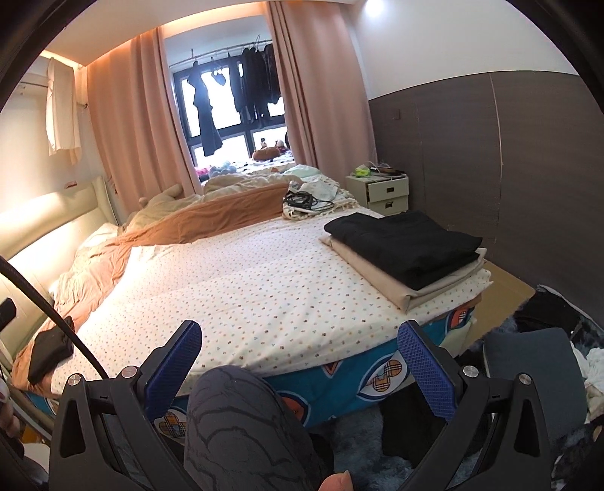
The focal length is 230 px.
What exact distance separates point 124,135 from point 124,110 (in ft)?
0.88

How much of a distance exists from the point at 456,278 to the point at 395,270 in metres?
0.18

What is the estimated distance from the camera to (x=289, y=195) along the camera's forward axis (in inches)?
47.50

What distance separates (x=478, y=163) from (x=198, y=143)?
8.172 feet

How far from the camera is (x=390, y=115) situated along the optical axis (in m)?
1.65

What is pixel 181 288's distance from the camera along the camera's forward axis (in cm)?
72.3

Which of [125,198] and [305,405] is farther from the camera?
[125,198]

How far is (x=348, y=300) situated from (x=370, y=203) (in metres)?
1.41

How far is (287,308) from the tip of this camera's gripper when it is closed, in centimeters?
40.1

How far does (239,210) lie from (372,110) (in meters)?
1.67

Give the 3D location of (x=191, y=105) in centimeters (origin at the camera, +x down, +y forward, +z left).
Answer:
(-158.9, 191.0, 111.9)

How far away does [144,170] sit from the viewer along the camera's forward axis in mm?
1609

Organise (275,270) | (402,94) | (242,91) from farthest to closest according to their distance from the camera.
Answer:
(242,91) → (402,94) → (275,270)

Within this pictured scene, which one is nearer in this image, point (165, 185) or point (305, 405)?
point (305, 405)

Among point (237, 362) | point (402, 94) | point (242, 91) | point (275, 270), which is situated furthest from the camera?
point (242, 91)

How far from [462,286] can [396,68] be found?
72.64 inches

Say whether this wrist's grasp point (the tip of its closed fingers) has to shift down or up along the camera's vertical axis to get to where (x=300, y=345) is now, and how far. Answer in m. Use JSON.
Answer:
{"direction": "down", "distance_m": 0.133}

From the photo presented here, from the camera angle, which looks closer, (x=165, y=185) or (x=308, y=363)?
(x=308, y=363)

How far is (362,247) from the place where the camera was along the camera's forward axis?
562 millimetres

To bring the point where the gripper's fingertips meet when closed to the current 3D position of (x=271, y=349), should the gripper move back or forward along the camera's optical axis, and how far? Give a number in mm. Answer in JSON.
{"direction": "forward", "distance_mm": 294}

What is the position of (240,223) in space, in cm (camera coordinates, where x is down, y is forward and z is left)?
(-17.7, 123.5, 30.9)

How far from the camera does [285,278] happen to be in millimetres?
643

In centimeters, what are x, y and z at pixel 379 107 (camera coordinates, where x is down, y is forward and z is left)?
(-136.5, 173.9, -75.2)

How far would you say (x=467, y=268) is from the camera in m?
0.47

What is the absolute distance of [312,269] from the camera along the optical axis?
0.65 meters

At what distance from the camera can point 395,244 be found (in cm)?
50.5

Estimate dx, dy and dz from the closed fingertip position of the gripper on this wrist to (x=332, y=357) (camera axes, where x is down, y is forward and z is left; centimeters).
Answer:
(16.0, 29.3, -6.6)
